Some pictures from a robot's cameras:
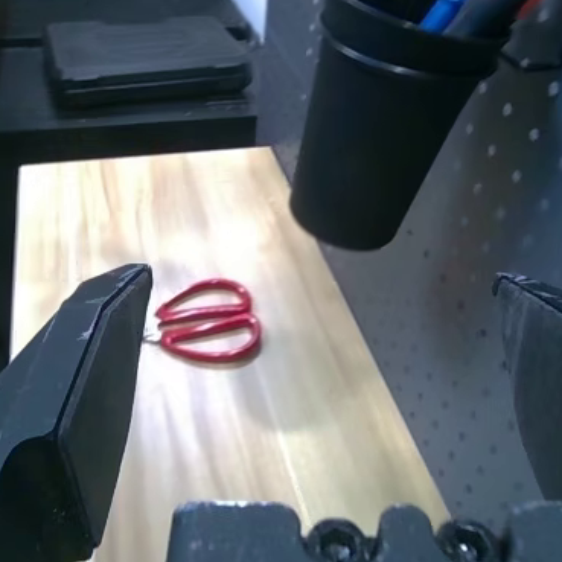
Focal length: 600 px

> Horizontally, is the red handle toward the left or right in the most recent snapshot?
left
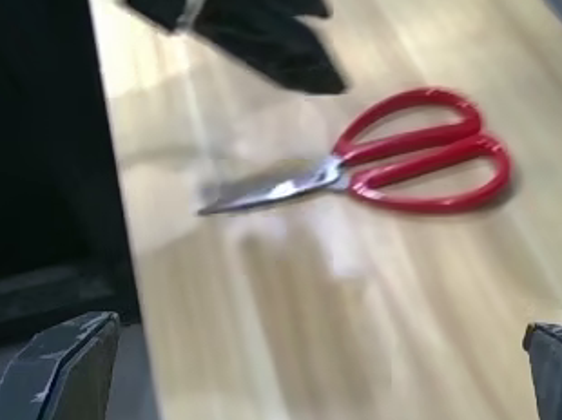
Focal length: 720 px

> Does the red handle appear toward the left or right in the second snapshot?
right
